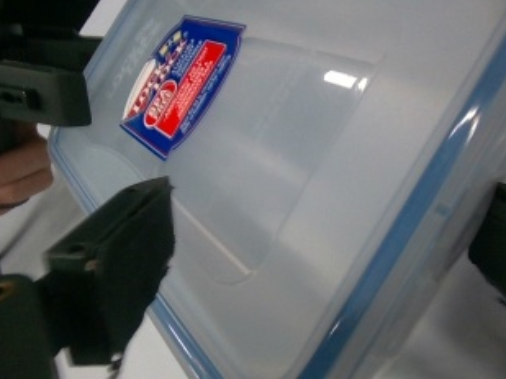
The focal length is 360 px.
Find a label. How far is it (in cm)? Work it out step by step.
Position in the image: (185, 69)
Opposite edges: (142, 142), (215, 22)
Apparent span = √((215 − 142)² + (142 − 22)²) = 140 px
True span ≈ 5.3 cm
Depth = focal length × true span ÷ apparent span = 360 × 5.3 ÷ 140 = 13.6 cm
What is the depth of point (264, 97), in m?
0.107
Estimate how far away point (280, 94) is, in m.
0.105
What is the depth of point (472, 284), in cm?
12.0
